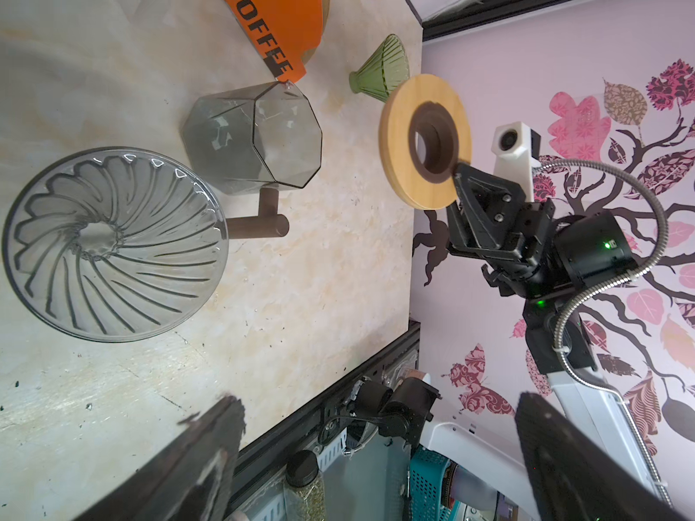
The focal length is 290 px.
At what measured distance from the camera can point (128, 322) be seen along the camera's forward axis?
20.2cm

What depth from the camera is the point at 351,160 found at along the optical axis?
1.614 ft

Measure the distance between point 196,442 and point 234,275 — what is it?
0.28m

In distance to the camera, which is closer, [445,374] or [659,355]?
[659,355]

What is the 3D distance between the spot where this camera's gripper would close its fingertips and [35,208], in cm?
19.3

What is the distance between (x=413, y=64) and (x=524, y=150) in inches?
18.87

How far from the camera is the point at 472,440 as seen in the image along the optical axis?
0.42 meters

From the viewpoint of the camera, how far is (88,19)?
0.23m

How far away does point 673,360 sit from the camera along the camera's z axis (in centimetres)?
50.2

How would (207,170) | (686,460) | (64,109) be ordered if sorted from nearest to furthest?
(64,109) < (207,170) < (686,460)

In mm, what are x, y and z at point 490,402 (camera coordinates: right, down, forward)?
(368, 338, 722)

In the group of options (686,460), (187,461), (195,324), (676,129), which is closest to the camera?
(187,461)

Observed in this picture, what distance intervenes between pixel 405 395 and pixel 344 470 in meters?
0.20

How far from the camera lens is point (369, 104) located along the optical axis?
0.52m

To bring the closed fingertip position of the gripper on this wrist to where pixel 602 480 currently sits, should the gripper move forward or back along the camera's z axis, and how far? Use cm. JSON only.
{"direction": "back", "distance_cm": 3.8}

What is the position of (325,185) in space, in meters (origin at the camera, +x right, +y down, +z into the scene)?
(-0.030, -0.109, 0.448)

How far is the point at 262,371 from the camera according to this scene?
38.7cm

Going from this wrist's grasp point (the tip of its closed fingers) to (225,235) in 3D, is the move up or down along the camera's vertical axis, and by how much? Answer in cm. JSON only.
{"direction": "up", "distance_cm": 6.5}

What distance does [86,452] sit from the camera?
25.7 centimetres

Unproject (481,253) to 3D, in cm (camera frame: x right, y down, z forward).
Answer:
(13.5, -0.7, 27.9)

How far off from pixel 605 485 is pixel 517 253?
0.22 metres

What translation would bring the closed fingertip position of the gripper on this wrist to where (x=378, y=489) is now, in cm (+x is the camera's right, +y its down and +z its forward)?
(6.5, 44.0, 58.3)

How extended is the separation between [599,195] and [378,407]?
0.59 m

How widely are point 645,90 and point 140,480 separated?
0.82 meters

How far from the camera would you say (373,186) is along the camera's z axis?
0.56m

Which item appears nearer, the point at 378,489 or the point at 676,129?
the point at 676,129
